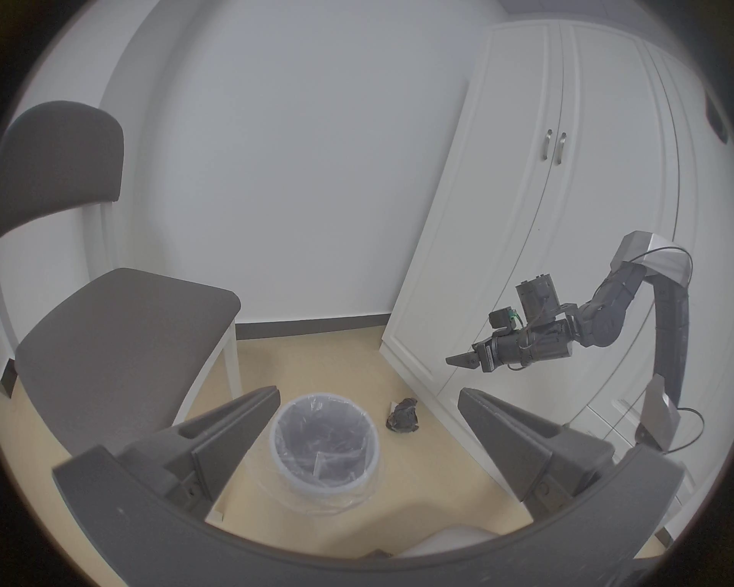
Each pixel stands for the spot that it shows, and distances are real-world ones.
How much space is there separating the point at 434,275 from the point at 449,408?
525 mm

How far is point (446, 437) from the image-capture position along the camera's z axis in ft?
2.114

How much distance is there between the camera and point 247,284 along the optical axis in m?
0.711

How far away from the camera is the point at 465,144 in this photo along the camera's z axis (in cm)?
59.2

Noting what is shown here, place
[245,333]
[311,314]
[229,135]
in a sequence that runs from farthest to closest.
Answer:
[311,314] → [245,333] → [229,135]

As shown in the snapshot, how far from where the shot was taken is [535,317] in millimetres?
233

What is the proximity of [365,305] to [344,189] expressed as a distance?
622mm

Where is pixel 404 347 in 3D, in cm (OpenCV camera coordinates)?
(16.8, 24.1, 87.0)

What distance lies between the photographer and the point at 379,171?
2.475 ft

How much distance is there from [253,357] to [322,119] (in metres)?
0.961

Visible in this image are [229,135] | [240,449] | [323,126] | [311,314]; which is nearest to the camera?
[240,449]

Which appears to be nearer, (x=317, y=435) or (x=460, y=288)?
(x=317, y=435)

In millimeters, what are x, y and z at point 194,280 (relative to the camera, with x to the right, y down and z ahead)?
(-636, -52, 581)

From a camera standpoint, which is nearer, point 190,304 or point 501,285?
point 190,304

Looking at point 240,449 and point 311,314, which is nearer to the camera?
point 240,449

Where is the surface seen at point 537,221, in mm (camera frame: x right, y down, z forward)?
(486, -209, 435)

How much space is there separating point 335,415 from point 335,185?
2.543 feet

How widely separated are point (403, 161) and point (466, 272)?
57.2 cm

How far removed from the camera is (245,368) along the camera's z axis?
678 millimetres

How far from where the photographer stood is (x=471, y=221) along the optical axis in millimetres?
614

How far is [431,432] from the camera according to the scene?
65.8cm

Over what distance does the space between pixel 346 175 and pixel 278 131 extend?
0.299 m

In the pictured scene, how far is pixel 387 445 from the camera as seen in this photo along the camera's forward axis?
0.576 m
